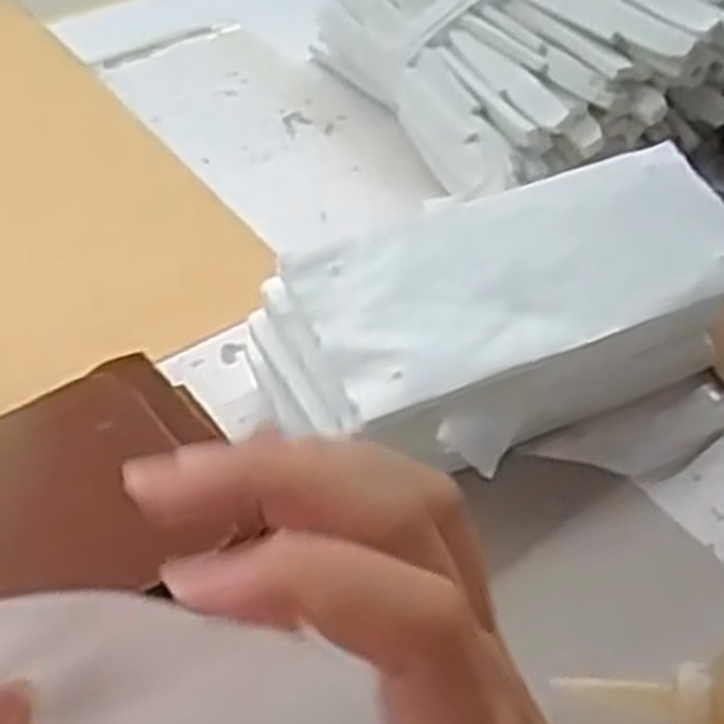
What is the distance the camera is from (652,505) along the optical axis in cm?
60.4

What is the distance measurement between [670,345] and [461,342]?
0.153m

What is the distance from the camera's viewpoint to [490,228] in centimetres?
60.7

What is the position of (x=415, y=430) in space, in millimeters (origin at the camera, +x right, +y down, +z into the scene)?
(26, 33, 538)

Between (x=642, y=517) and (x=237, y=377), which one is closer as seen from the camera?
(x=642, y=517)

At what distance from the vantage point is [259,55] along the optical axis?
0.912 metres

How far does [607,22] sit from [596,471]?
1.046 feet

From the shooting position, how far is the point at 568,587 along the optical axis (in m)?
0.551

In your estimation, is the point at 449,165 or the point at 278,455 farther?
the point at 449,165

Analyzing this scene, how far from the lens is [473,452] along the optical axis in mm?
552

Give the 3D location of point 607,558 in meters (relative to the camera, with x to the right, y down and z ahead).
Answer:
(0.125, 0.100, 0.566)

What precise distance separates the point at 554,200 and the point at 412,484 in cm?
42.5

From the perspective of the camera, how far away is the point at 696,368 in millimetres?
653

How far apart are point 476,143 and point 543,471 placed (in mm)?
255

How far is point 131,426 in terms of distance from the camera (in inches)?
23.94

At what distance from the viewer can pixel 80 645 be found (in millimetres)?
226

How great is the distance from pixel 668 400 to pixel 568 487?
0.094 meters

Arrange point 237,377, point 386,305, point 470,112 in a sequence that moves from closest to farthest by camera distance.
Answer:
point 386,305 → point 237,377 → point 470,112

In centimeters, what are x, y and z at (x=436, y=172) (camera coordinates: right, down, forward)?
(5.3, -13.4, 77.8)

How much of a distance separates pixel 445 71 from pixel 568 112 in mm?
104

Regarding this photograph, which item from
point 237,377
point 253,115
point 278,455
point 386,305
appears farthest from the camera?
point 253,115

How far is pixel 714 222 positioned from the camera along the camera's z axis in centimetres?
60.9

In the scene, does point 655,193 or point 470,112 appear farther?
point 470,112
